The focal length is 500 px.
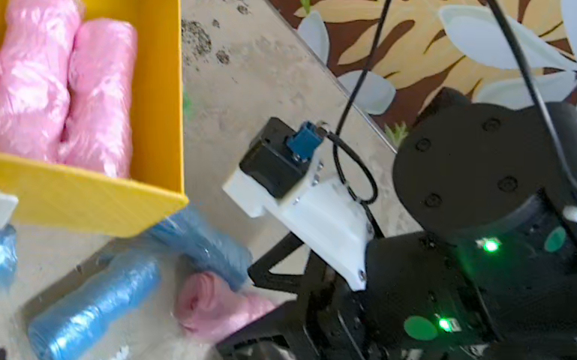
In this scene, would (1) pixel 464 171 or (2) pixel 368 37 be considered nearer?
(1) pixel 464 171

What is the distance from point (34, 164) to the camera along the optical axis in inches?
7.13

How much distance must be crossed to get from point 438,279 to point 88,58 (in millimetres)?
212

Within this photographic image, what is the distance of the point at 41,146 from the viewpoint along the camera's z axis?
21.9cm

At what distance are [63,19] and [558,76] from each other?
1.895 feet

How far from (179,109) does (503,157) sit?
5.34 inches

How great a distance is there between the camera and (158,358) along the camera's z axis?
406 millimetres

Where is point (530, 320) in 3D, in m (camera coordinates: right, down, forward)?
(0.101, 0.055, 0.283)

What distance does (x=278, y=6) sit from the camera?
775mm

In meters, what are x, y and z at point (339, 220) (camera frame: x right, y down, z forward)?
(0.025, 0.019, 0.317)

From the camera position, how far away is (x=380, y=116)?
2.595 feet

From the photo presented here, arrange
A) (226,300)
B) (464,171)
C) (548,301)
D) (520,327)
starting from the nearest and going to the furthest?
1. (464,171)
2. (548,301)
3. (520,327)
4. (226,300)

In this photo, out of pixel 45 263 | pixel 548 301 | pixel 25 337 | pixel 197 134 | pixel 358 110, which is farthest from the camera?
pixel 358 110

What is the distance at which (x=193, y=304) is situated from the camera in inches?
16.44

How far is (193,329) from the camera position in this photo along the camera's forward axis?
16.28 inches

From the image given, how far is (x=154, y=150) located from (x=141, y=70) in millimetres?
56

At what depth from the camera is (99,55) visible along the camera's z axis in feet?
0.833

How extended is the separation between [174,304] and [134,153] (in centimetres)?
19.7

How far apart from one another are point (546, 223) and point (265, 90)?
0.413 meters

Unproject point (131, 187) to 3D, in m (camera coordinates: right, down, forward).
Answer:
(-0.065, 0.004, 0.207)

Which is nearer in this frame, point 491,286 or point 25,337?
point 491,286

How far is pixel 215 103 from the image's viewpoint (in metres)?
0.554

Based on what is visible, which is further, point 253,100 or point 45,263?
point 253,100
